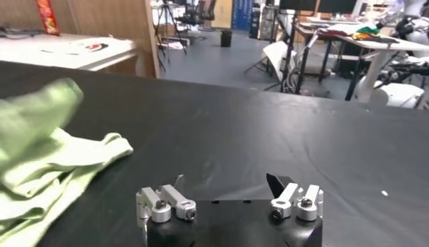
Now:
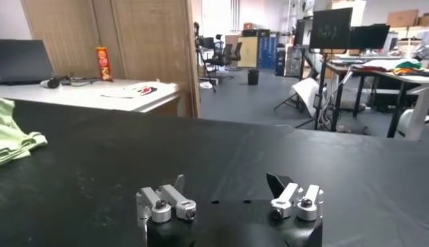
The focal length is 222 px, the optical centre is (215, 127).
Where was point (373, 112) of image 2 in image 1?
[337, 77]
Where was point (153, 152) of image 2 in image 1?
[86, 111]
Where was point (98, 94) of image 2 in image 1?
[38, 49]
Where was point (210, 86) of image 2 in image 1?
[181, 47]
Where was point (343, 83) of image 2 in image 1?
[309, 47]
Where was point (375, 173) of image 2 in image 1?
[300, 129]
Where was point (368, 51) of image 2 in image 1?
[338, 15]
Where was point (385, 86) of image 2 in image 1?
[350, 52]
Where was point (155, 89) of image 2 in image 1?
[106, 46]
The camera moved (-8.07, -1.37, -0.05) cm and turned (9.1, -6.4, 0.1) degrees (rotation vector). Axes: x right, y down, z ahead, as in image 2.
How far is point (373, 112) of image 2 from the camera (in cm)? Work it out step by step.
Same point in image 1: (337, 77)
Lens distortion: small
Corrected for the turn = (337, 77) rotated by (-9.1, 6.4, -0.1) degrees = (368, 111)
Shift in x = 368 - 373 = -5 px, too small to triangulate
Depth ≈ 314.1 cm
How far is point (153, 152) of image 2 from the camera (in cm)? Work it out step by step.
Same point in image 1: (86, 111)
Lens distortion: small
Corrected for the turn = (86, 111) rotated by (-9.1, 6.4, -0.1) degrees = (117, 146)
Shift in x = 117 - 153 = -36 px
Pixels from centre = 117 - 215 = -98 px
Depth = (focal length × move right - pixels from centre × move ahead) / shift = (222 × (-8.07) - (-98) × (-0.05)) / (-36) = (-1791.54 - 4.9) / (-36) = -1796.44 / (-36) = 49.9 cm
